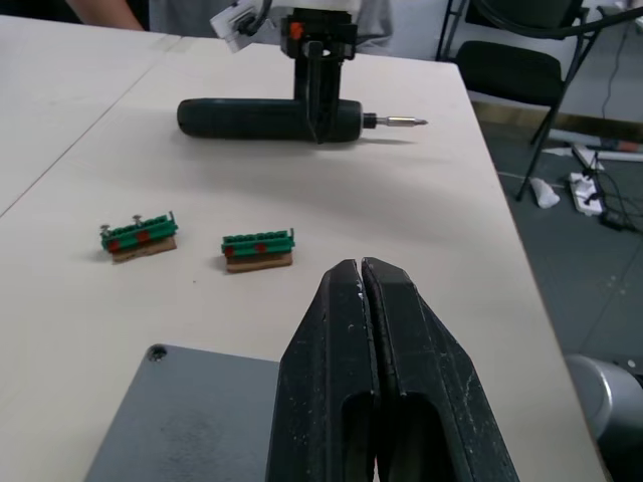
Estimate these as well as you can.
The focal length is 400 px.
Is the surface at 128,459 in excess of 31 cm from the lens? No
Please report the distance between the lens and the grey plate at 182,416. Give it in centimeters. 13.9 cm
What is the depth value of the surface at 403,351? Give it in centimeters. 6.3 cm
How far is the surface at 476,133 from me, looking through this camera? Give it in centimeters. 42.2 cm
